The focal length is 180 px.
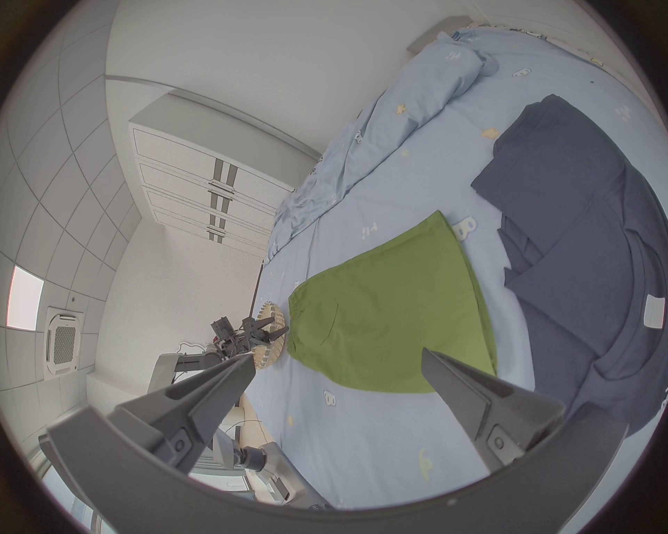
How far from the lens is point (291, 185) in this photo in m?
1.315

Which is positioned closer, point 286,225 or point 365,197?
point 365,197

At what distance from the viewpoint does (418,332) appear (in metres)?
0.233

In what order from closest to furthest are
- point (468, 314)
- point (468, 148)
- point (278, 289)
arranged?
1. point (468, 314)
2. point (468, 148)
3. point (278, 289)

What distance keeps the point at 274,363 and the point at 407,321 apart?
613 mm

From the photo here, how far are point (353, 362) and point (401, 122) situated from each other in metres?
0.588

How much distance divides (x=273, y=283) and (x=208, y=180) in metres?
1.115

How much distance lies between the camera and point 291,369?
52.9cm

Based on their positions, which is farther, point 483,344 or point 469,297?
point 469,297

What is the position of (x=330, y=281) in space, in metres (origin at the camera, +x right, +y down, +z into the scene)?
(-0.005, 0.035, 0.473)

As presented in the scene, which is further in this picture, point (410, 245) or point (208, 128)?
point (208, 128)

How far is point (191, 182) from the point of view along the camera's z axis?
1251mm

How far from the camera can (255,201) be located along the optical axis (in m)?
1.476

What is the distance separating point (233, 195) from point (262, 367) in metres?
1.443

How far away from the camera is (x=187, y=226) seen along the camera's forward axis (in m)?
1.920

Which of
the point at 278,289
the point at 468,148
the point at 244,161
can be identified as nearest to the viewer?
the point at 468,148

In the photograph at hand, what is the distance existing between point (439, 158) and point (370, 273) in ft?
0.945

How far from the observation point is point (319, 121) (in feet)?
4.046

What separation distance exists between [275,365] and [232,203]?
4.931 ft

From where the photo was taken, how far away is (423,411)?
0.194 metres

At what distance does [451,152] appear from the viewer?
0.925 ft

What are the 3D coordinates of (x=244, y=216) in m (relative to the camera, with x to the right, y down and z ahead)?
(-0.901, -0.525, 1.690)

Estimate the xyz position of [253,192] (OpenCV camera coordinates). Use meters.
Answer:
(-0.670, -0.635, 1.384)
